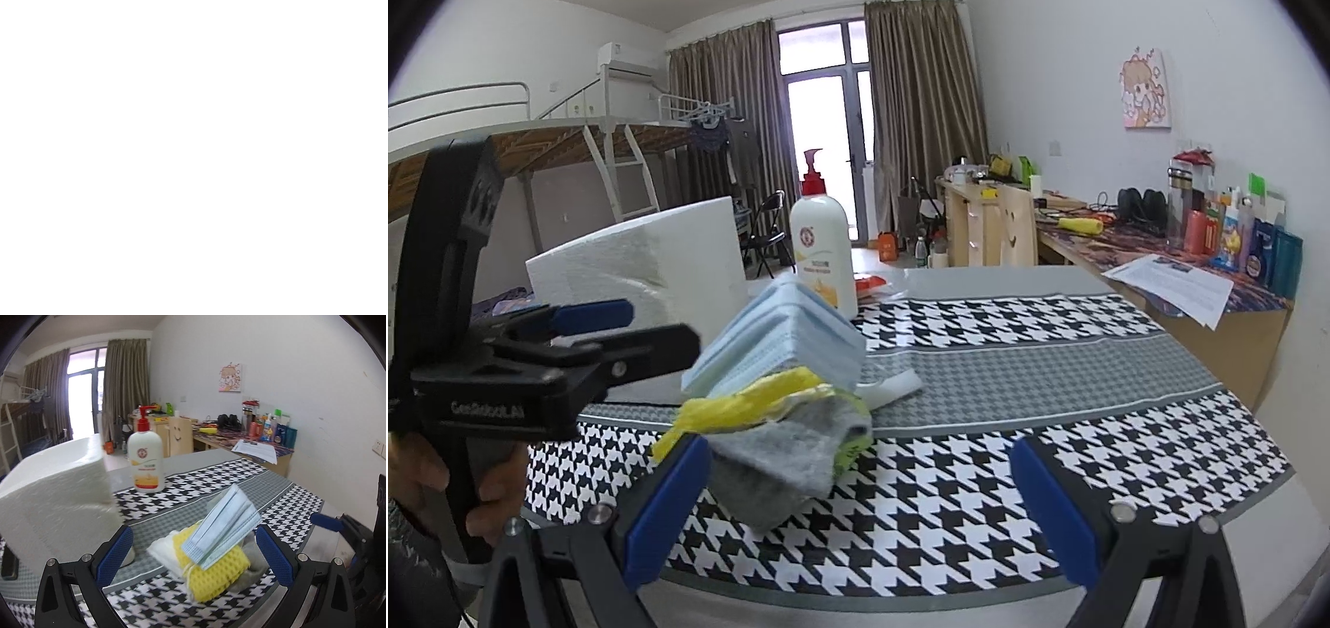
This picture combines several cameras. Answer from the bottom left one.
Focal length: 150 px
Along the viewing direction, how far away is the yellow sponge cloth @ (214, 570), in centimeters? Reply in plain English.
Seen from the camera, the yellow sponge cloth @ (214, 570) lies at a depth of 12.9cm.

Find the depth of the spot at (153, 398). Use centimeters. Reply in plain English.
The distance between the lens and the spot at (153, 398) is 282.8cm.

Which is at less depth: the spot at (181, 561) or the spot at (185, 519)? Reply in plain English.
Between the spot at (181, 561) and the spot at (185, 519), the lens is nearest to the spot at (181, 561).

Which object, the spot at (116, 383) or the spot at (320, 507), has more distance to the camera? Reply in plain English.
Of the spot at (116, 383) and the spot at (320, 507), the camera is farther from the spot at (116, 383).

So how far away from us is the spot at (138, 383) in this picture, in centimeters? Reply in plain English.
Looking through the camera, the spot at (138, 383) is about 272.5cm away.

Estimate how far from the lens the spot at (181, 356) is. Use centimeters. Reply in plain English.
The spot at (181, 356) is at a depth of 162.9cm.

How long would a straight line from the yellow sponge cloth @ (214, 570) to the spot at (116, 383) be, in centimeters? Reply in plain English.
The spot at (116, 383) lies at a distance from the yellow sponge cloth @ (214, 570) of about 367.5cm.

